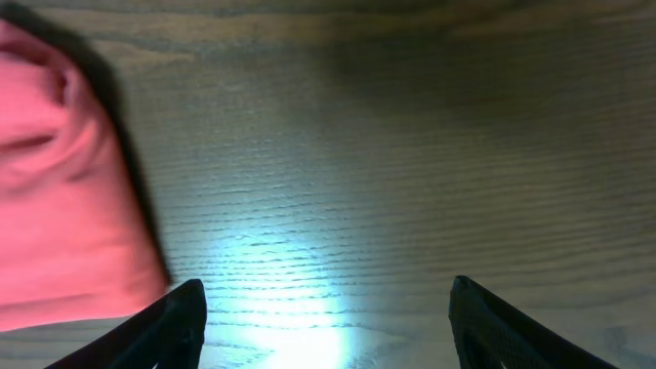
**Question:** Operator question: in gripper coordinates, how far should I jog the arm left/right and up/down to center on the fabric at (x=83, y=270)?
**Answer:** 0.145 m left, 0.058 m down

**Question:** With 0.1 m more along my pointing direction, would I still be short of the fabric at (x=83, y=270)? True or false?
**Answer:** false

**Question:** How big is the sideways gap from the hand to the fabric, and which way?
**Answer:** 0.145 m left

